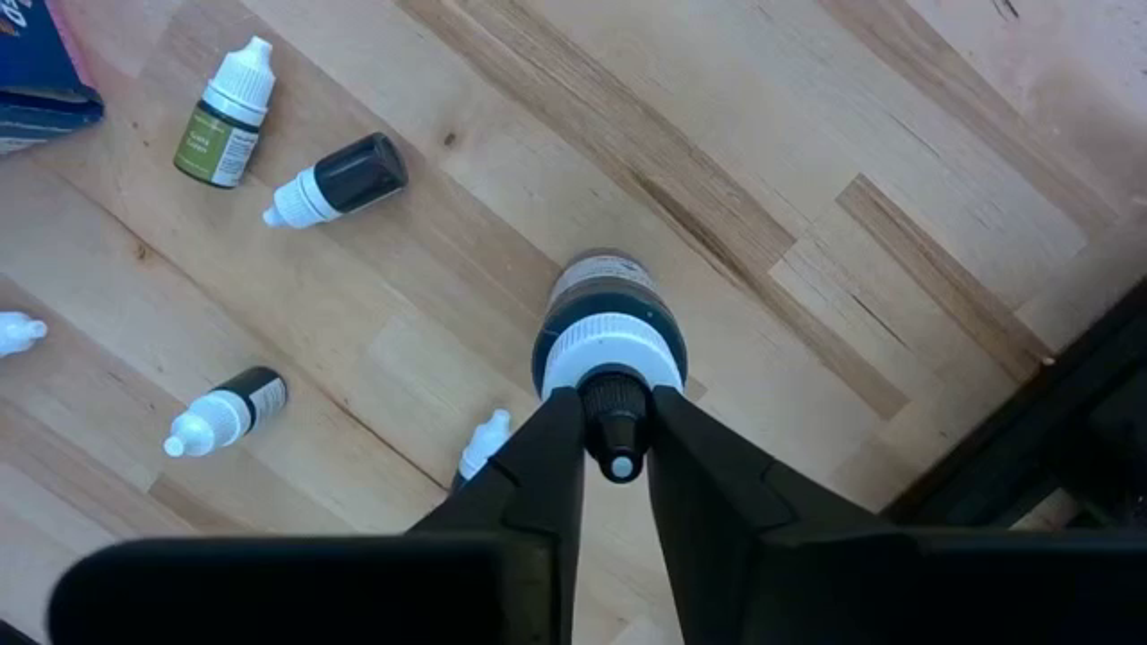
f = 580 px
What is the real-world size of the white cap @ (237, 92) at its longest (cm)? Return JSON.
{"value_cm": 2.5}

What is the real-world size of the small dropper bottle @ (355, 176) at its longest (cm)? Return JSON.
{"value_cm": 5.0}

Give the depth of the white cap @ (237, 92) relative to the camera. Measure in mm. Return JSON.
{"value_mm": 177}

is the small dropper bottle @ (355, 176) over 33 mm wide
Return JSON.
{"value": false}

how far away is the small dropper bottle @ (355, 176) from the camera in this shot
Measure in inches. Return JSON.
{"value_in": 7.1}

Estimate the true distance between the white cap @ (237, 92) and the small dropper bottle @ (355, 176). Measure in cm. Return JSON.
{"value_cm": 4.4}

